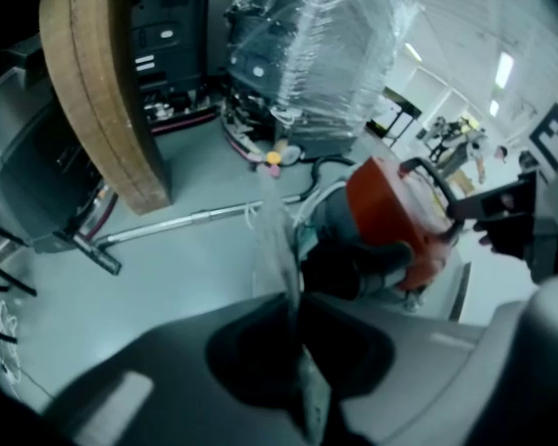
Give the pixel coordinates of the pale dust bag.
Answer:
(272, 227)

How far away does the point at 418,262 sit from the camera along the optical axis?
119mm

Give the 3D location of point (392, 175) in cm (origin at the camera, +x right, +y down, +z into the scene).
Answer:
(14.0, -5.9, 15.2)

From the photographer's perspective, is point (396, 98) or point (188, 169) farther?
point (396, 98)

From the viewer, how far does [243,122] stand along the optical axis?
666 mm

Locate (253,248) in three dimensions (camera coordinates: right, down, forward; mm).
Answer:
(-87, 87, 508)

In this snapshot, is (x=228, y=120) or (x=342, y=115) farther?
(x=228, y=120)

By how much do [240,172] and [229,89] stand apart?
509 millimetres

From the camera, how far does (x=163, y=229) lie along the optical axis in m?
0.464

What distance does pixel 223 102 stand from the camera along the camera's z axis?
2.445 feet

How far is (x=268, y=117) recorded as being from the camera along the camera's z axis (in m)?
0.639

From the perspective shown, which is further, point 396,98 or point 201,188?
point 396,98

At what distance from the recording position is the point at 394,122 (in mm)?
1210

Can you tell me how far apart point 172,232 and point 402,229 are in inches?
23.83

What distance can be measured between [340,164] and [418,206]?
2.777 ft

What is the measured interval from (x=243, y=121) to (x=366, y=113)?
2.140 ft

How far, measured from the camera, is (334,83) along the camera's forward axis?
1.336ft

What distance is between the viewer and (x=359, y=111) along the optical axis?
56.9 centimetres
